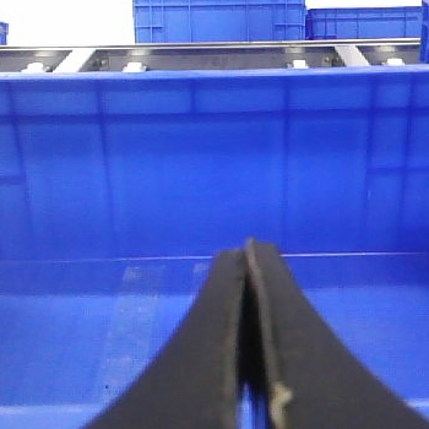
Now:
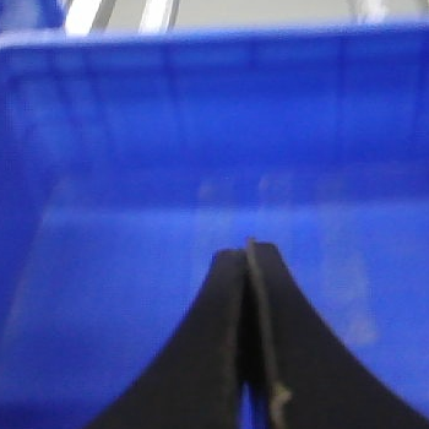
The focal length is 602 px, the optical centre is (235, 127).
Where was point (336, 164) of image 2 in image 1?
[282, 246]
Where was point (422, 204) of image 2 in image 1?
[379, 286]
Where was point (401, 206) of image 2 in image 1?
[356, 288]
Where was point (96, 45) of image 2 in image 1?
[23, 81]
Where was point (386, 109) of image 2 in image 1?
[334, 175]
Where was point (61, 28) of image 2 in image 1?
out of view
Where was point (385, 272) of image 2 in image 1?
hidden
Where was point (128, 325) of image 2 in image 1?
hidden
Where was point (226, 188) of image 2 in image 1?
[157, 270]
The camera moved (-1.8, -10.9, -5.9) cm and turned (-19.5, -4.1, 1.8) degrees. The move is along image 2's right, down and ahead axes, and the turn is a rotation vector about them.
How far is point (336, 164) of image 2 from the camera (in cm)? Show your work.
In image 1: (282, 246)
Lens distortion: small
Corrected for the turn = (282, 246) rotated by (19.5, 4.1, -1.8) degrees = (326, 37)
Shift in y = 37 - 164 = -127 px
Pixels from centre = 37 - 127 = -90 px
Depth = (focal length * move down - pixels from centre * move ahead) / shift = (602 * (-10.9) - (-90) * (-5.9)) / (-127) = (-6561.8 - 531) / (-127) = -7092.8 / (-127) = 55.8 cm
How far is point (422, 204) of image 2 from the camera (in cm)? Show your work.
In image 1: (379, 286)
Lens distortion: small
Corrected for the turn = (379, 286) rotated by (19.5, 4.1, -1.8) degrees = (423, 73)
Shift in y = 73 - 204 = -131 px
Pixels from centre = 73 - 127 = -54 px
Depth = (focal length * move down - pixels from centre * move ahead) / shift = (602 * (-10.9) - (-54) * (-5.9)) / (-131) = (-6561.8 - 318.6) / (-131) = -6880.4 / (-131) = 52.5 cm
